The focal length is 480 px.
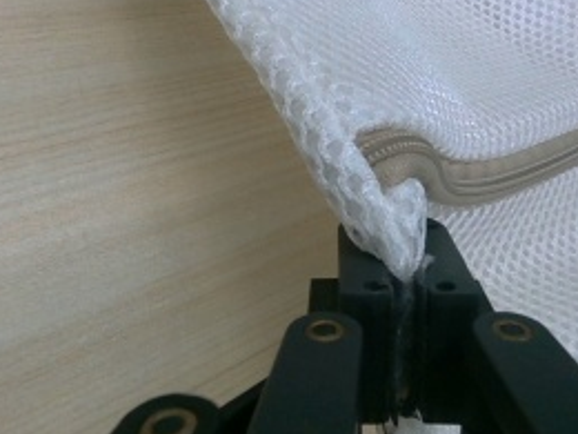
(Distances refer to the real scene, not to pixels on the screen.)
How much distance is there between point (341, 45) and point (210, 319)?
0.097 m

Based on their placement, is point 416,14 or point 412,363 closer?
point 412,363

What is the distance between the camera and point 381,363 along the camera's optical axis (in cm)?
7.8

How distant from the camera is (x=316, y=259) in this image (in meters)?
0.153

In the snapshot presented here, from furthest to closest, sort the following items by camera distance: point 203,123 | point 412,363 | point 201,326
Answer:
1. point 203,123
2. point 201,326
3. point 412,363

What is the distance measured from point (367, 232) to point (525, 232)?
0.339 ft

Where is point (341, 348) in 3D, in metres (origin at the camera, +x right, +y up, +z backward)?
(0.007, -0.018, -0.067)

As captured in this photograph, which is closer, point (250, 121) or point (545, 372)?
point (545, 372)

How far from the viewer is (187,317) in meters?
0.131

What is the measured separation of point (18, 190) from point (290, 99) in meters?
0.073

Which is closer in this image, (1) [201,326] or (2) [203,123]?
(1) [201,326]

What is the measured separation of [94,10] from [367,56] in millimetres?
85

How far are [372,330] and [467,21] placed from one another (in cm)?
16.9

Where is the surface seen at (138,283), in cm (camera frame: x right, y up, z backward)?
(-3.8, -1.7, -12.8)

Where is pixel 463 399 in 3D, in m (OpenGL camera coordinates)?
(0.029, -0.030, -0.076)

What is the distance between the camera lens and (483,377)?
2.51 inches

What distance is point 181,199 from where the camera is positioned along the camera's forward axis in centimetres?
14.1

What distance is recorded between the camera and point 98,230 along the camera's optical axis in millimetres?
129

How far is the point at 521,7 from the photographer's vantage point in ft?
0.663

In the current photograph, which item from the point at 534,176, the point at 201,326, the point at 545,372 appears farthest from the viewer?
the point at 534,176

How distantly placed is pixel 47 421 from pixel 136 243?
0.045 m

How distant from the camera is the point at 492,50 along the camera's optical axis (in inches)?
7.71

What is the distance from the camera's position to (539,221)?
0.169 m
